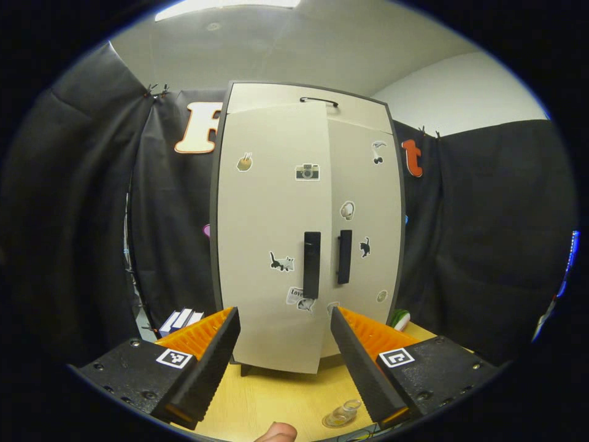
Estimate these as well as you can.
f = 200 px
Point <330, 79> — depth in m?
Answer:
1.644 metres.
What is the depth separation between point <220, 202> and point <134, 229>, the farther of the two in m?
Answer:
0.198 metres.
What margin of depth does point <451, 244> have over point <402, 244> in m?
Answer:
0.392 metres.
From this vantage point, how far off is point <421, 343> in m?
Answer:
0.066 metres.
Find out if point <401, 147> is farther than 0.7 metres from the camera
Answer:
Yep.
